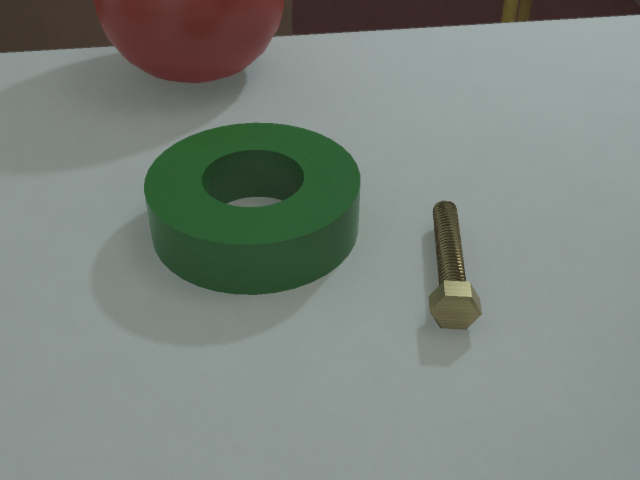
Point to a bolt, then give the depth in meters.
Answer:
(453, 288), 0.207 meters

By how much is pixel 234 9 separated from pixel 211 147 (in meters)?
0.067

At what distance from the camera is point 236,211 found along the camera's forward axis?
223mm

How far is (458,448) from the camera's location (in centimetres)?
18.2

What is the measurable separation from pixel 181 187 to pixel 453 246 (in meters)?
0.084

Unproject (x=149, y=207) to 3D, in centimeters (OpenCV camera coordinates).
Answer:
(-5.1, -1.0, 22.6)

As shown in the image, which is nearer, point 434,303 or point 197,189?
point 434,303

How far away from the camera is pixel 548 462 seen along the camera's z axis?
0.179 meters

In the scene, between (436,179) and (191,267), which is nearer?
(191,267)

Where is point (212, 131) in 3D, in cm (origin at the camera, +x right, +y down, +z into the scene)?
(-3.7, -3.7, 25.9)

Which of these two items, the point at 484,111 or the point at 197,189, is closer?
the point at 197,189

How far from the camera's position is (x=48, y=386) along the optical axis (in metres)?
0.196

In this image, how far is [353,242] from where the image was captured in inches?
9.43

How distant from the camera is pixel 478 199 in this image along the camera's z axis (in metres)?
0.262

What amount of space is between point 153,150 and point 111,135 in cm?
2.1

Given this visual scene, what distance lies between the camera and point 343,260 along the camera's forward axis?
235 mm

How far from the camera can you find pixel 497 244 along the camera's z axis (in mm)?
242

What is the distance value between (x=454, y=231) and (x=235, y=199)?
0.076 metres
